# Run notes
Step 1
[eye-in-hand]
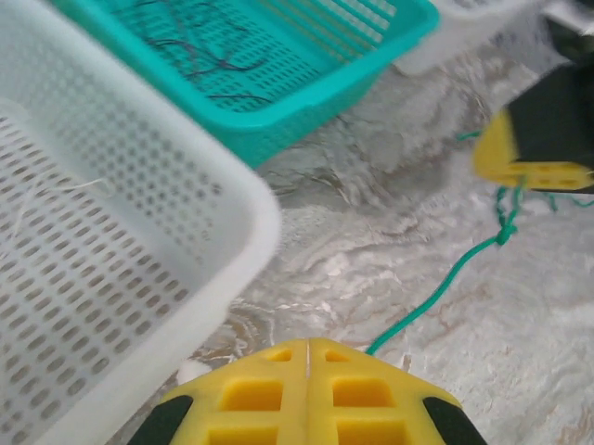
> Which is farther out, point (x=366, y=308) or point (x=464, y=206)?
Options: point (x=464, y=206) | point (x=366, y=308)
point (x=464, y=206)
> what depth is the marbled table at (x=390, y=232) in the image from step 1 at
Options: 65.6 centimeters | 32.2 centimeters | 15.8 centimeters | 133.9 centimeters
32.2 centimeters
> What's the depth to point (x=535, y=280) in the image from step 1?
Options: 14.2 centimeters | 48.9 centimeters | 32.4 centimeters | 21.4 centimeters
32.4 centimeters
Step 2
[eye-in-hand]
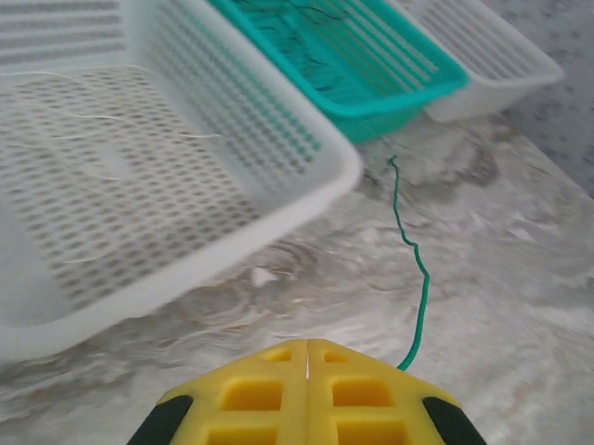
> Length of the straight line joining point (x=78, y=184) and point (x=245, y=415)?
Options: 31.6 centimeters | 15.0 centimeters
31.6 centimeters
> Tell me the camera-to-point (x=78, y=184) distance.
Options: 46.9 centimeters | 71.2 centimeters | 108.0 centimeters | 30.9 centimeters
30.9 centimeters
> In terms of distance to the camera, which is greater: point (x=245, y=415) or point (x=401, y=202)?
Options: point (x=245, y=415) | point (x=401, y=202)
point (x=401, y=202)
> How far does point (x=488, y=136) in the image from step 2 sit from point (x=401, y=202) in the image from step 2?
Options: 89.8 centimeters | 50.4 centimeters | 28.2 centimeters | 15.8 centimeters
28.2 centimeters
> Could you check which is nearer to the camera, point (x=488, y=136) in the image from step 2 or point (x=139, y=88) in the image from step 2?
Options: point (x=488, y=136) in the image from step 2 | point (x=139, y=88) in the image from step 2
point (x=139, y=88) in the image from step 2
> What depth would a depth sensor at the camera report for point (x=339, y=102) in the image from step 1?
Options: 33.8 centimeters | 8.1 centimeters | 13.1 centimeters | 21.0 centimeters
33.8 centimeters
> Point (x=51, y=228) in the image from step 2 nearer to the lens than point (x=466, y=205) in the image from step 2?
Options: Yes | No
Yes
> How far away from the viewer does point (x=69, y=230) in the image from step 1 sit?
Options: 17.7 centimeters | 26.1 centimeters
26.1 centimeters
